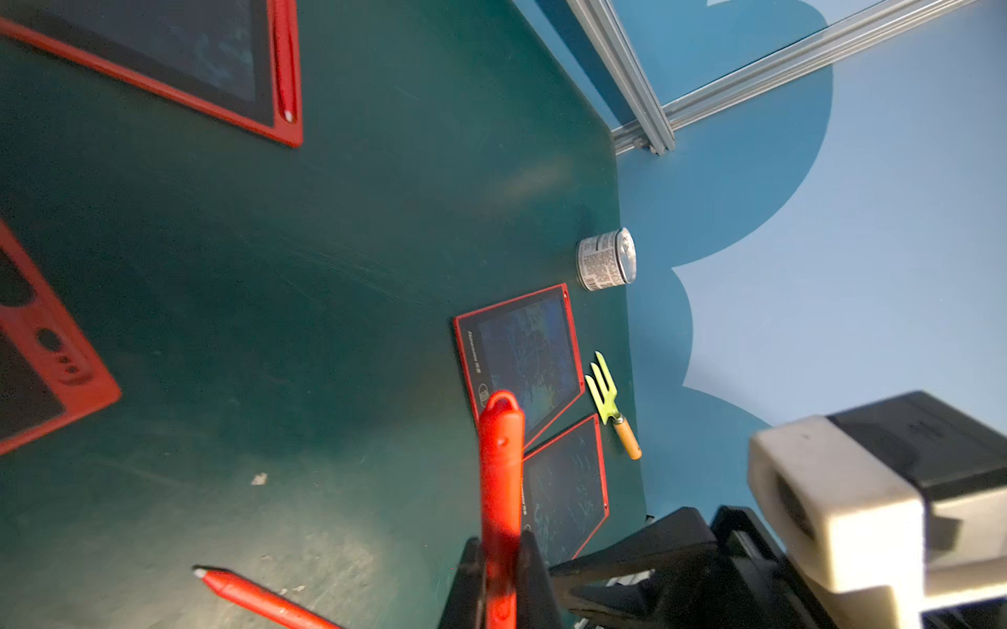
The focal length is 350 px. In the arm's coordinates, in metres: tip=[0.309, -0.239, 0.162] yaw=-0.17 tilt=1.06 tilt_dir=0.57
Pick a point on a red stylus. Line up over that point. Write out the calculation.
Red stylus: at (500, 479)
Where the gripper would land: (273, 477)
Error right in the image ≈ -0.015 m (measured parallel to the ground, though from here the point appears right of the landing spot)
Error up in the image ≈ 0.019 m
Image right, in the arm's axes = (cos(yaw), sin(yaw)) = (cos(-0.17), sin(-0.17)) = (0.986, -0.169)
Image up, in the arm's axes = (-sin(yaw), cos(yaw)) = (0.169, 0.986)
Move = error right · image right + error up · image up = -0.015 · (0.986, -0.169) + 0.019 · (0.169, 0.986) = (-0.012, 0.021) m
New position = tip + move = (0.309, -0.239) + (-0.012, 0.021) = (0.297, -0.218) m
Length of the move = √((-0.012)² + 0.021²) = 0.024 m
Lined up before the move (within 0.02 m)? 0.024 ≥ 0.02, so no
